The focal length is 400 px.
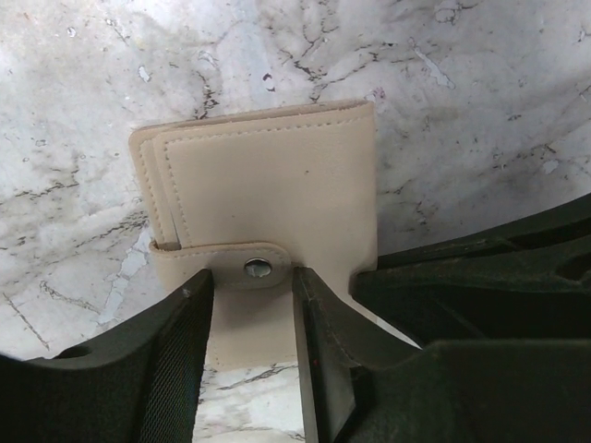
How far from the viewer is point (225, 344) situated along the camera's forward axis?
16.7 centimetres

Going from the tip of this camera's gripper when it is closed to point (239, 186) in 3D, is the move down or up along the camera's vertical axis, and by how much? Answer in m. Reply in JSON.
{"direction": "up", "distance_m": 0.032}

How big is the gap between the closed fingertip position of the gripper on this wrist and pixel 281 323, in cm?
2.8

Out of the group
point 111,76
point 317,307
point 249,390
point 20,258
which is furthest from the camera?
point 249,390

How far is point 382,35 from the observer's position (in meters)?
0.131

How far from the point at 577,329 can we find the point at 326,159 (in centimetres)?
8.1

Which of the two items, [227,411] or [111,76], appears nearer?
[111,76]

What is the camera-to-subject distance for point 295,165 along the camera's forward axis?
0.425 ft

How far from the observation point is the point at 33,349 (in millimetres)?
167

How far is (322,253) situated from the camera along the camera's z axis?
14.7cm

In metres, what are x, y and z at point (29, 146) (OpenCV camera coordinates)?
(-0.091, -0.026, 0.131)

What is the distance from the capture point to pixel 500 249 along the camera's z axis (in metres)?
0.118

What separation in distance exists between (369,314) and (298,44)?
0.359 ft

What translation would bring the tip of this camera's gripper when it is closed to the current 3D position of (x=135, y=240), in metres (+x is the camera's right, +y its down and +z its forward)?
(-0.046, -0.013, 0.003)

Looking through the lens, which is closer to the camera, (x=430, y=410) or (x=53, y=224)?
(x=430, y=410)

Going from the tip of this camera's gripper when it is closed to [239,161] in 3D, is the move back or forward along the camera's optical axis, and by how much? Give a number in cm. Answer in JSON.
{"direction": "back", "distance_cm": 2.0}

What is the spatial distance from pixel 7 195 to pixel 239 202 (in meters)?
0.084

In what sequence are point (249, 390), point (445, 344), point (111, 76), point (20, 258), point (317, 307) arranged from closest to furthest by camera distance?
point (445, 344) → point (317, 307) → point (111, 76) → point (20, 258) → point (249, 390)

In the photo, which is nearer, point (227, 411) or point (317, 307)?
point (317, 307)

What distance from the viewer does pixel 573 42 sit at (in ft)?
0.460

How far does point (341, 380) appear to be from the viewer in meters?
0.061

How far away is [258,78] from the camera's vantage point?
0.432ft

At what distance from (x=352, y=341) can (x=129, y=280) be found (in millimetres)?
110

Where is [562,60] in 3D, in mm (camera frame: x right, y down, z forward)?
(92, -55, 142)

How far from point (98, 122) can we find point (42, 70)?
2.2 cm

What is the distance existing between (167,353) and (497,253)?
0.312ft

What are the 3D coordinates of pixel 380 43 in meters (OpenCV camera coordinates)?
(0.028, -0.058, 0.132)
